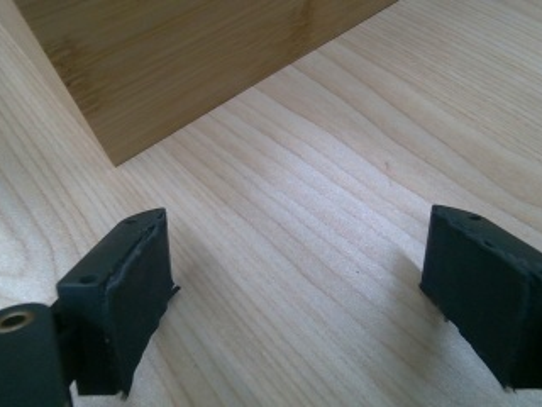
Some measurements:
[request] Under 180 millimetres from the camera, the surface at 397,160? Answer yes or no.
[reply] Yes.
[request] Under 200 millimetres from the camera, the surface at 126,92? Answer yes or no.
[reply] Yes.
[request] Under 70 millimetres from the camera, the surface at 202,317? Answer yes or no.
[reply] No.
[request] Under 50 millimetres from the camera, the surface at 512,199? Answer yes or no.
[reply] No.
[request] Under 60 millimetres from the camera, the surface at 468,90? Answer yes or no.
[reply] No.
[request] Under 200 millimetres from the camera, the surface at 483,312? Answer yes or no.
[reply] Yes.
